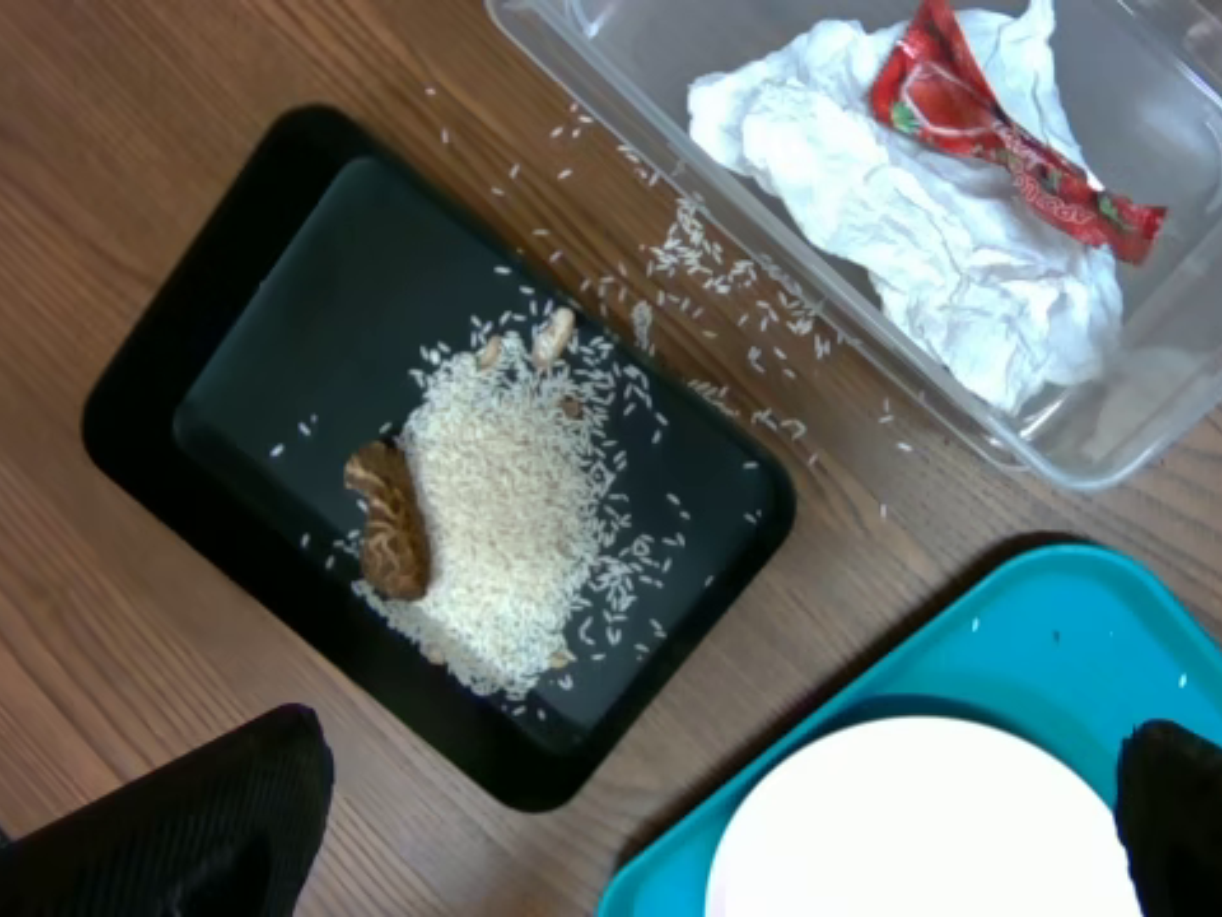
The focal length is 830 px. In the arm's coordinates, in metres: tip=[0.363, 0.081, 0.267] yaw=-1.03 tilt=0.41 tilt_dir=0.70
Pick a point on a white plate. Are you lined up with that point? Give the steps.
White plate: pixel (920, 816)
Where the gripper would land: (769, 511)
Gap right in the image ≈ 0.069 m
Gap up in the image ≈ -0.132 m
Image right, in the arm's axes = (cos(yaw), sin(yaw)) = (cos(-1.03), sin(-1.03)) = (0.515, -0.857)
Image up, in the arm's axes = (-sin(yaw), cos(yaw)) = (0.857, 0.515)
Move = gap right × image right + gap up × image up = 0.069 × (0.515, -0.857) + (-0.132) × (0.857, 0.515) = (-0.078, -0.127) m
Goal = tip + move = (0.363, 0.081) + (-0.078, -0.127) = (0.285, -0.046) m
Length of the move = √((-0.078)² + (-0.127)²) = 0.149 m
Lined up (within 0.02 m)? 0.149 ≥ 0.02, so no
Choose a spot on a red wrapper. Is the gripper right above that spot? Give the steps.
Red wrapper: pixel (938, 105)
Where the gripper would land: (769, 511)
Gap right in the image ≈ 0.063 m
Gap up in the image ≈ 0.161 m
Image right, in the arm's axes = (cos(yaw), sin(yaw)) = (cos(-1.03), sin(-1.03)) = (0.515, -0.857)
Image up, in the arm's axes = (-sin(yaw), cos(yaw)) = (0.857, 0.515)
Move = gap right × image right + gap up × image up = 0.063 × (0.515, -0.857) + 0.161 × (0.857, 0.515) = (0.170, 0.029) m
Goal = tip + move = (0.363, 0.081) + (0.170, 0.029) = (0.533, 0.110) m
Length of the move = √(0.170² + 0.029²) = 0.172 m
Lined up (within 0.02 m)? 0.172 ≥ 0.02, so no
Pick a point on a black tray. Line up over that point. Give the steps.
Black tray: pixel (337, 276)
Where the gripper would land: (769, 511)
Gap right in the image ≈ -0.198 m
Gap up in the image ≈ 0.103 m
Image right, in the arm's axes = (cos(yaw), sin(yaw)) = (cos(-1.03), sin(-1.03)) = (0.515, -0.857)
Image up, in the arm's axes = (-sin(yaw), cos(yaw)) = (0.857, 0.515)
Move = gap right × image right + gap up × image up = -0.198 × (0.515, -0.857) + 0.103 × (0.857, 0.515) = (-0.014, 0.223) m
Goal = tip + move = (0.363, 0.081) + (-0.014, 0.223) = (0.349, 0.304) m
Length of the move = √((-0.014)² + 0.223²) = 0.223 m
Lined up already (within 0.02 m)? 0.223 ≥ 0.02, so no
